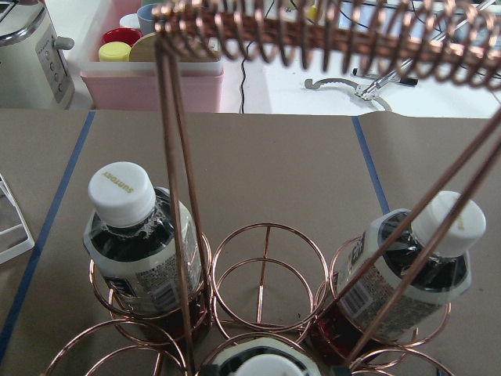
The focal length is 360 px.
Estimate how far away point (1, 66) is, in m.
0.535
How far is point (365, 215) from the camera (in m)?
0.448
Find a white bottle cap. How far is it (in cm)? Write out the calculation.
Location: (120, 188)
Opposite edges: (108, 164), (136, 223)
Size in pixels = √((136 - 108)² + (223 - 164)²) = 65 px
True size ≈ 3.3 cm
Distance = focal length · true size / size in pixels = 360 · 3.3 / 65 = 18.3 cm
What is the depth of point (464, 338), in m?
0.356
